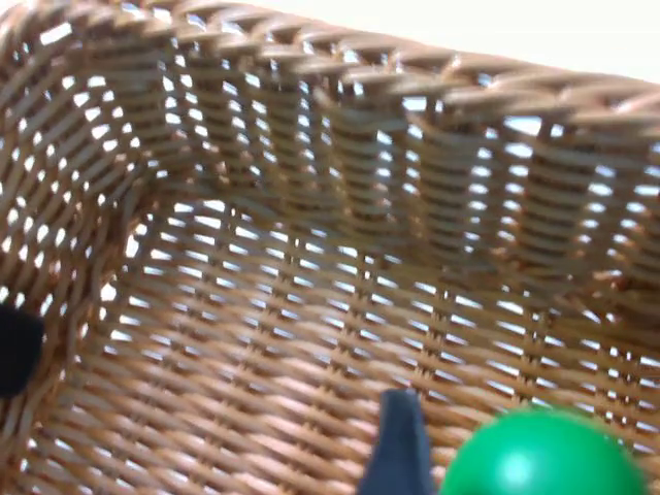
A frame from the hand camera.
What's the z-distance of the spot at pixel (33,310) from the camera? I need it in cm. Just the number.
Answer:
18.4
Is the camera closer to the spot at pixel (656,301) than to the spot at pixel (606,24)? Yes or no?
Answer:
Yes
The spot at pixel (605,52) is how far from the camera? I need it in cm. Just the number.
Answer:
31.3
Distance, the spot at pixel (606,24) to the spot at pixel (656,301)? I need it in cm. Just the number.
Answer:
19.6
Any idea how far the spot at pixel (658,384) is from the spot at pixel (22,319)? I need it in cm. Just the number.
Answer:
17.9
